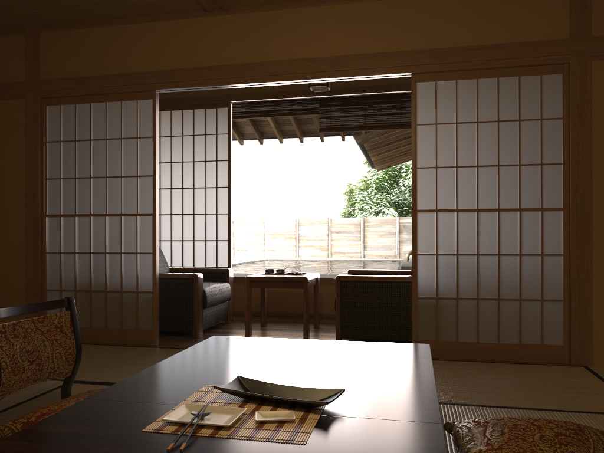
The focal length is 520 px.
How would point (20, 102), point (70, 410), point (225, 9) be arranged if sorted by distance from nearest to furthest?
1. point (70, 410)
2. point (225, 9)
3. point (20, 102)

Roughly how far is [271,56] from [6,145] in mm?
2281

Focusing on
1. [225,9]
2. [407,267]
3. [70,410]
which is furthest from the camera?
[407,267]

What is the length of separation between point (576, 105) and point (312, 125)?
3.99 m

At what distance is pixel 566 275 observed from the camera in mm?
3367

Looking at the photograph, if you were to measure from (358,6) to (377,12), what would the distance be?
14cm

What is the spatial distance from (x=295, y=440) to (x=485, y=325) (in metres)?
5.49

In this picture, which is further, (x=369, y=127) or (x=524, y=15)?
(x=369, y=127)

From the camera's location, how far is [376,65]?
3.59 metres

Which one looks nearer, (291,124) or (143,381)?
(143,381)

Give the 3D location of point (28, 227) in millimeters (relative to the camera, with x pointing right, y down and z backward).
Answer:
(-2177, -72, -4164)

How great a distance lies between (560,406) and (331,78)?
97.3 inches

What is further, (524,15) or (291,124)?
(291,124)

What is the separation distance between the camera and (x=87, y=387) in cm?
286

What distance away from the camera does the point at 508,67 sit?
3445mm

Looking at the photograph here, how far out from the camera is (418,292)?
20.4 feet

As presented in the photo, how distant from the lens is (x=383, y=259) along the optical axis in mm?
10636

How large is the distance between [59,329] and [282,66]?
233 centimetres

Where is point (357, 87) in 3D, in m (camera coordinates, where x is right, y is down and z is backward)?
(0.56, -1.51, -5.30)

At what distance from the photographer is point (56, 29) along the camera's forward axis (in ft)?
13.5

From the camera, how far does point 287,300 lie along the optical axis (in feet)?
17.9

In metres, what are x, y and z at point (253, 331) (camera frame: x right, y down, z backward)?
(-0.42, 0.83, -4.57)

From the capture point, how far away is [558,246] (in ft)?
21.7
